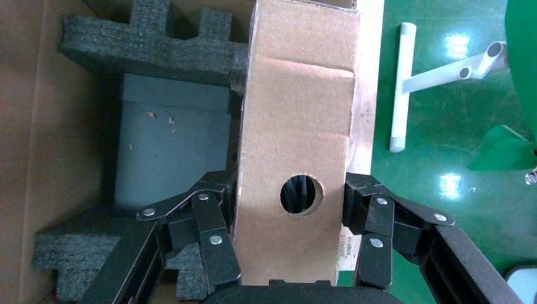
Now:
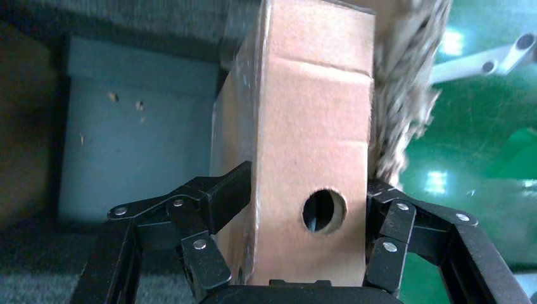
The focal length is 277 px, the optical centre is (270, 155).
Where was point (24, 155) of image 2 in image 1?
[92, 159]
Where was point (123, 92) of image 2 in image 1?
[159, 111]
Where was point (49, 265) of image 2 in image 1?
[116, 233]
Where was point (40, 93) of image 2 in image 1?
[102, 114]
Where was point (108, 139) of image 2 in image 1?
[149, 146]
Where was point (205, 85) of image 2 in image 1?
[219, 103]
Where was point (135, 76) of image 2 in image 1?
[168, 99]
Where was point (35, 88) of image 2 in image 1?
[99, 111]
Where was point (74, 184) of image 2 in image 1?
[125, 180]
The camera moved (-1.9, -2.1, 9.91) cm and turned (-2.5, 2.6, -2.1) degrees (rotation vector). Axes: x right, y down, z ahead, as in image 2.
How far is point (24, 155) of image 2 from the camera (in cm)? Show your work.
In image 1: (92, 159)
Lens distortion: small
Corrected for the turn = (92, 159) rotated by (2.5, -2.6, 2.1) degrees = (74, 140)
Parallax in x = 74 - 24 = 50 px
Pixels from centre = 74 - 270 = -196 px
Depth = (focal length × move right - pixels from centre × move ahead) / parallax = (277 × (-1.9) - (-196) × 9.91) / 50 = (-526.3 - (-1942.36)) / 50 = 1416.06 / 50 = 28.3 cm
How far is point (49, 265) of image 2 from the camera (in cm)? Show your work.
In image 1: (116, 233)
Lens distortion: small
Corrected for the turn = (116, 233) rotated by (2.5, -2.6, 2.1) degrees = (98, 216)
Parallax in x = 98 - 49 = 49 px
Pixels from centre = 98 - 270 = -172 px
Depth = (focal length × move right - pixels from centre × move ahead) / parallax = (277 × (-1.9) - (-172) × 9.91) / 49 = (-526.3 - (-1704.52)) / 49 = 1178.22 / 49 = 24.0 cm
